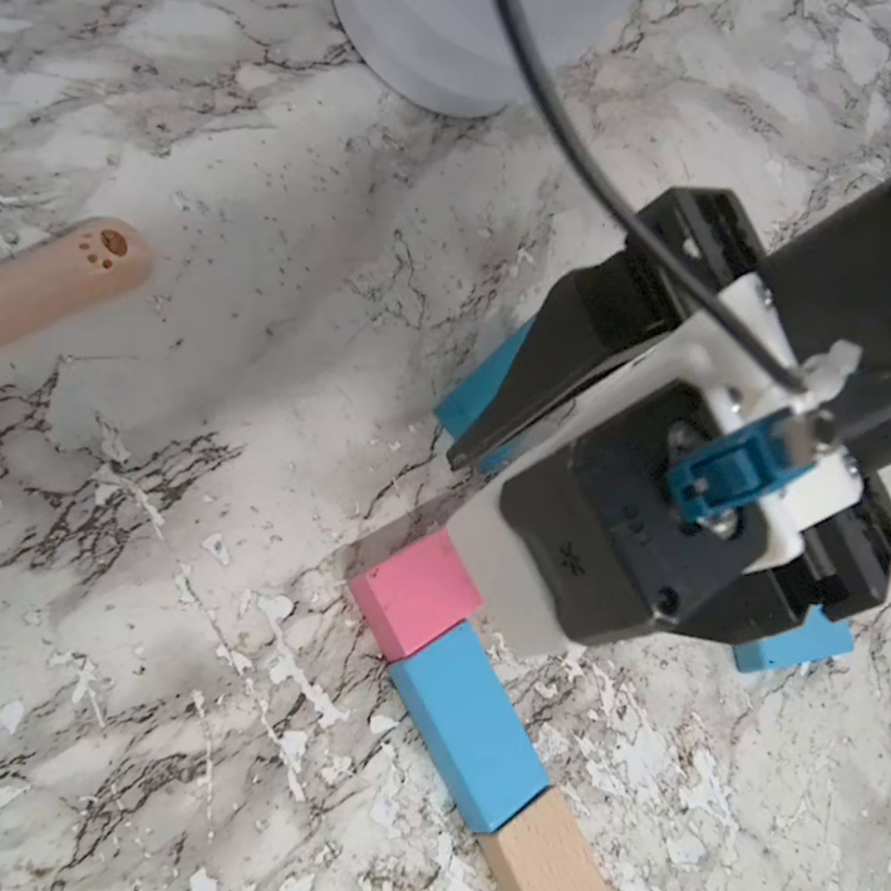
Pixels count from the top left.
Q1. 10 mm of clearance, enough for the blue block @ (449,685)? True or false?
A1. False.

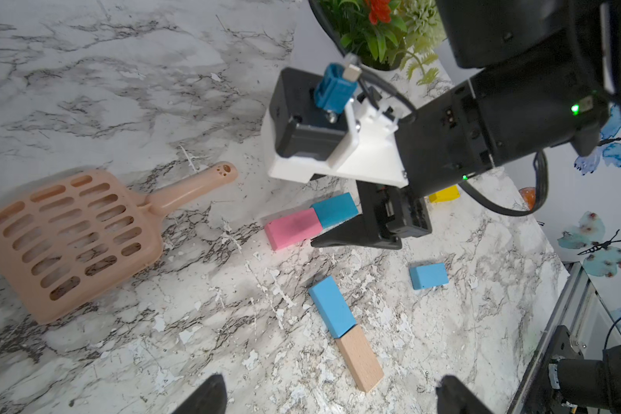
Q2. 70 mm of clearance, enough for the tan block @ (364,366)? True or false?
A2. True.

